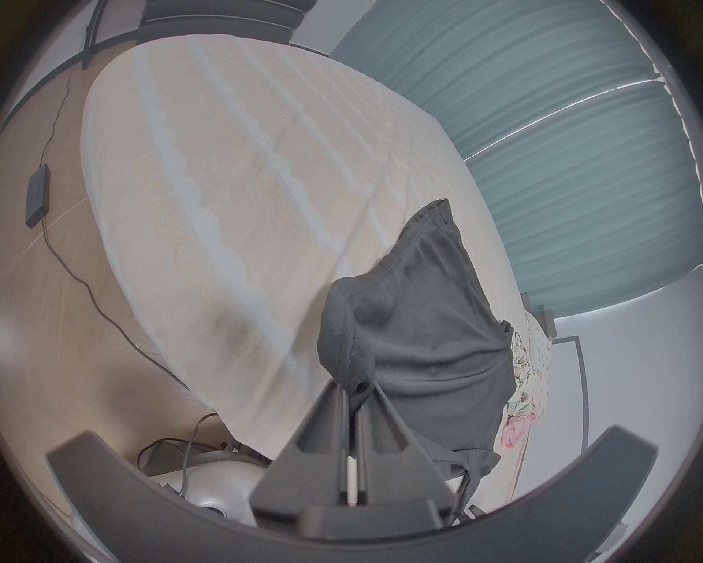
Check which of the spot at (299, 199) and the spot at (478, 356) is farther from the camera.
1) the spot at (299, 199)
2) the spot at (478, 356)
Answer:
2) the spot at (478, 356)
What distance separates the spot at (492, 162) from the camera?
1) 1.089 m
2) 0.363 m
3) 0.629 m
4) 0.210 m
Answer:
1) 1.089 m
How distant is the spot at (246, 349) from the spot at (312, 373)?
1) 0.100 m
2) 0.048 m
Answer:
2) 0.048 m
As seen in the photo, which lies farther from the camera: the spot at (312, 373) or the spot at (521, 305)?
1) the spot at (312, 373)
2) the spot at (521, 305)
Answer:
2) the spot at (521, 305)
Distance from the spot at (521, 305) to the spot at (292, 412)?
1) 0.750 m
2) 3.278 m
3) 0.359 m
4) 1.568 m
Answer:
4) 1.568 m
If I'm looking through this camera, how far away is the spot at (292, 412)?
1) 0.028 m
2) 0.045 m
3) 0.113 m
4) 0.071 m
Answer:
3) 0.113 m
